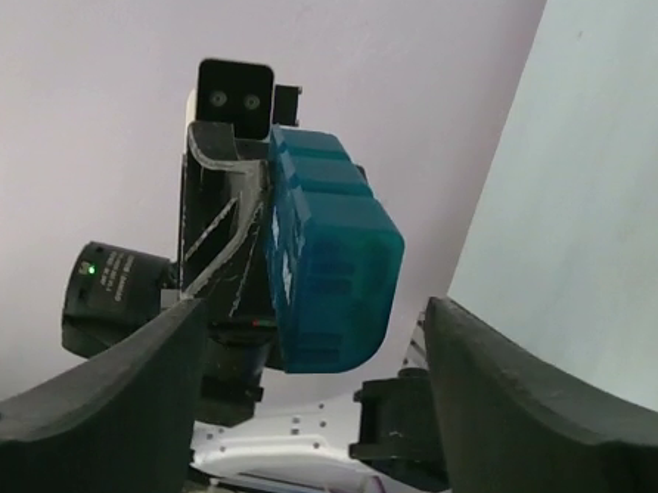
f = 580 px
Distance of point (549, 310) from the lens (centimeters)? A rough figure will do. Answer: 54 cm.
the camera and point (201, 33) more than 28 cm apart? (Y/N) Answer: Y.
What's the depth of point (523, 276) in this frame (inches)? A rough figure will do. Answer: 24 in.
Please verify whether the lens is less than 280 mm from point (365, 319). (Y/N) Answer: Y.
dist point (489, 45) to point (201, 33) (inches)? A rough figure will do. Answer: 15 in.
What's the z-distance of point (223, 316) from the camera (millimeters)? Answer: 247 mm.
